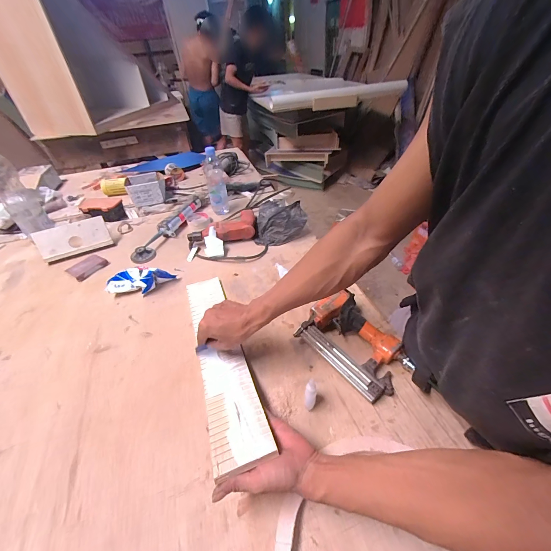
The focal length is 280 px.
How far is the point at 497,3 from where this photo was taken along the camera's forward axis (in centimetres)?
20.0

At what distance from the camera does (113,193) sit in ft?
3.835

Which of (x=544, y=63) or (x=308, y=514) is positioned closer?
(x=544, y=63)

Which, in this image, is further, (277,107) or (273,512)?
(277,107)

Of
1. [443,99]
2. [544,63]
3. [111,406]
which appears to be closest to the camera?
[544,63]

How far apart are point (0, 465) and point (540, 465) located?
2.420ft

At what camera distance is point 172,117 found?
2.347m

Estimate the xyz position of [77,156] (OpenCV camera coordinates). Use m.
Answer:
(-1.555, -0.934, 2.165)

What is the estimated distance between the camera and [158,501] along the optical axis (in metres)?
0.413

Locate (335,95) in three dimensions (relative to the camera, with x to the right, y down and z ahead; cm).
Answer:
(50.6, -151.3, 232.3)

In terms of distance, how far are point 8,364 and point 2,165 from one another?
569 mm

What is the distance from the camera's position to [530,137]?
0.646 ft

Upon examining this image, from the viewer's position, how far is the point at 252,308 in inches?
19.53

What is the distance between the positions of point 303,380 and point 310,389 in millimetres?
78

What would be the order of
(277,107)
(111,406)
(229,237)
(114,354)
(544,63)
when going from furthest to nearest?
1. (277,107)
2. (229,237)
3. (114,354)
4. (111,406)
5. (544,63)

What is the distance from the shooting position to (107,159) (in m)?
2.313

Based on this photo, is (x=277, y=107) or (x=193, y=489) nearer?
(x=193, y=489)

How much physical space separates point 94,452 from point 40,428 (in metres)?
0.123

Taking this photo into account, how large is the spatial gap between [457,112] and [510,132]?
52 millimetres

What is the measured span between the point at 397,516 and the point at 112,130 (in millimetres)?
2630

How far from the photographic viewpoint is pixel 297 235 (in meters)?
0.890

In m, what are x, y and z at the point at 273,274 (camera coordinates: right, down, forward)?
(-0.006, -0.004, 0.796)

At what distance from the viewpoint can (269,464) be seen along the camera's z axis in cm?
36.8
